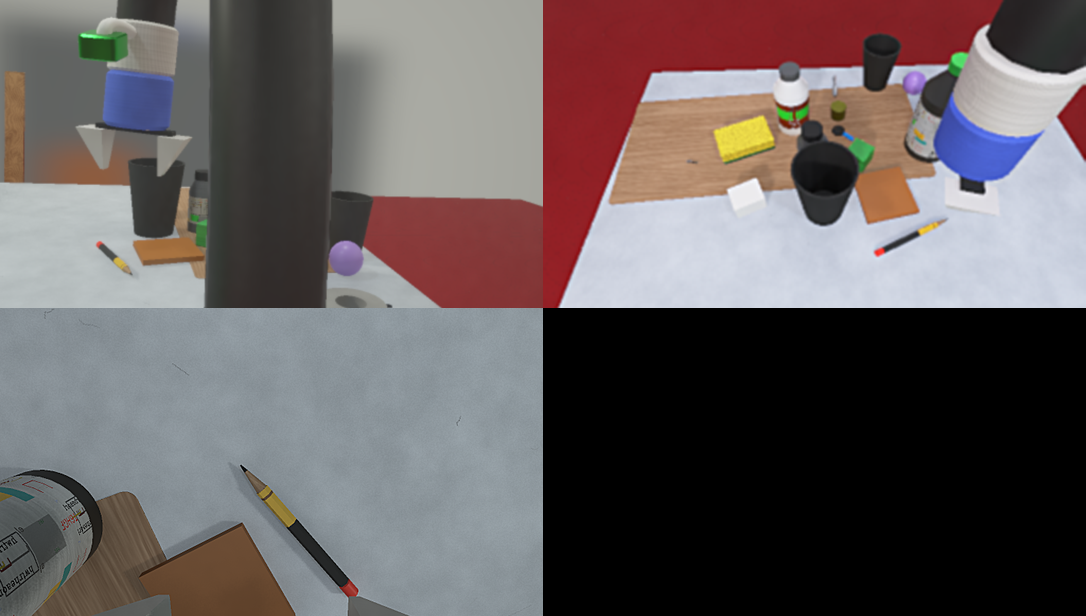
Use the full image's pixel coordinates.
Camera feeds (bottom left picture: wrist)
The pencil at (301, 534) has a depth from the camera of 0.247 m.
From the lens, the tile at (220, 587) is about 0.255 m away.
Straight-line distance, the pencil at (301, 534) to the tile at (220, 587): 0.065 m.
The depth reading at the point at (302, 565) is 0.260 m.
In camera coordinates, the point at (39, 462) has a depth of 0.245 m.
